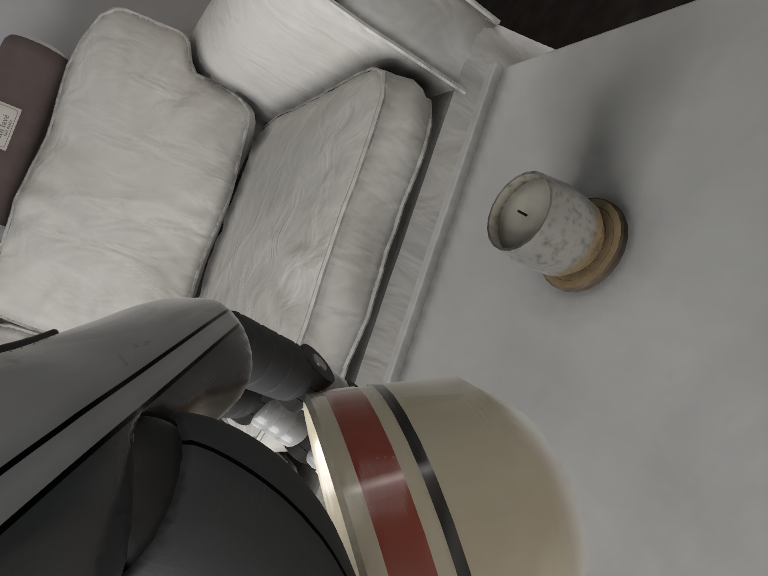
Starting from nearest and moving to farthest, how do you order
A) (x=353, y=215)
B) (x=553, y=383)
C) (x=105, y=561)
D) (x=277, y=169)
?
1. (x=105, y=561)
2. (x=553, y=383)
3. (x=353, y=215)
4. (x=277, y=169)

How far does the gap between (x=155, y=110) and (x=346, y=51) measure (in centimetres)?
54.7

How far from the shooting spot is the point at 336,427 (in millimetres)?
132

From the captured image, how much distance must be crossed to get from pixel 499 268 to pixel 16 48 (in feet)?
4.019

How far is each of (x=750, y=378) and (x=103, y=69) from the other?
134.8 cm

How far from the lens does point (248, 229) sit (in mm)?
1127

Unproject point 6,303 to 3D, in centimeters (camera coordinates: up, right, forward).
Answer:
(-3.4, -82.8, 120.5)

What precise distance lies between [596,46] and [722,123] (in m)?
0.163

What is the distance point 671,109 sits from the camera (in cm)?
39.2

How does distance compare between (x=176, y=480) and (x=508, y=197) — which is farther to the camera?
(x=508, y=197)

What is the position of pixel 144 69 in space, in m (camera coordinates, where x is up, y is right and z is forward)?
(0.495, -0.543, 1.244)

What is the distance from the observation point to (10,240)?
46.99 inches

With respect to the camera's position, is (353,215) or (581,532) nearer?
(581,532)

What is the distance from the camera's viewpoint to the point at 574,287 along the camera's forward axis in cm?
40.3

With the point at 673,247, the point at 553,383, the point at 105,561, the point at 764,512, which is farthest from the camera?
the point at 553,383

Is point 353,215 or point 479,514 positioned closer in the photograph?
point 479,514

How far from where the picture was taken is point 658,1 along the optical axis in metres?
1.029

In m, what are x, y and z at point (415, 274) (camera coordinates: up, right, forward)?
(0.023, 0.054, 0.943)

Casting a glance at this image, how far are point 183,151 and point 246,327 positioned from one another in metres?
1.237

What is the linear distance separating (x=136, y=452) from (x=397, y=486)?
61 mm

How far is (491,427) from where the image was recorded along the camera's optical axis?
0.446ft

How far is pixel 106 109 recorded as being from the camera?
1.217 m

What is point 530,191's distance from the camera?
0.393 metres
